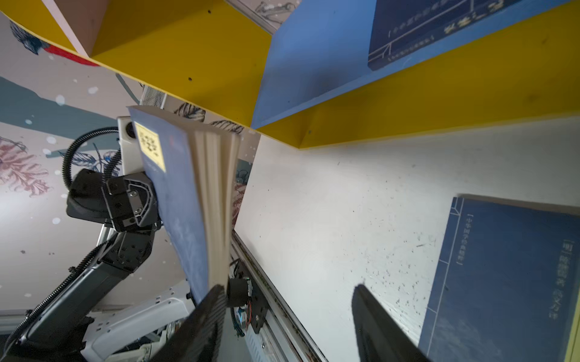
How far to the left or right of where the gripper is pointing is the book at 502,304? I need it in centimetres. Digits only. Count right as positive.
+18.4
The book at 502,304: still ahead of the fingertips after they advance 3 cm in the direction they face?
Yes
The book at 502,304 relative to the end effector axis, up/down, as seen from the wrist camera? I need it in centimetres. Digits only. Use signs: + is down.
+8.1
